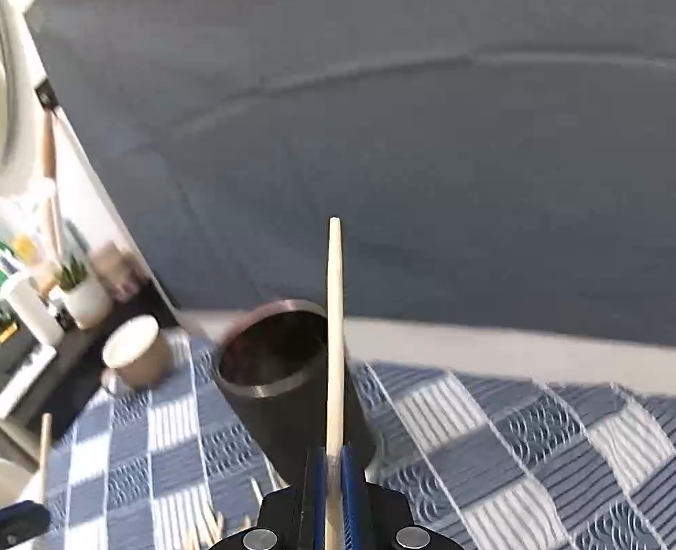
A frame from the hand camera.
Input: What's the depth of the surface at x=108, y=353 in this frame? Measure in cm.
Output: about 56.1 centimetres
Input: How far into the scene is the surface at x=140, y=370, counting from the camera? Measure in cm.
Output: about 54.7 centimetres
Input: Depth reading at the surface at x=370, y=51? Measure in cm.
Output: about 34.2 centimetres
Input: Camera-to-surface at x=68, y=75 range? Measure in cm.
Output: about 49.0 centimetres
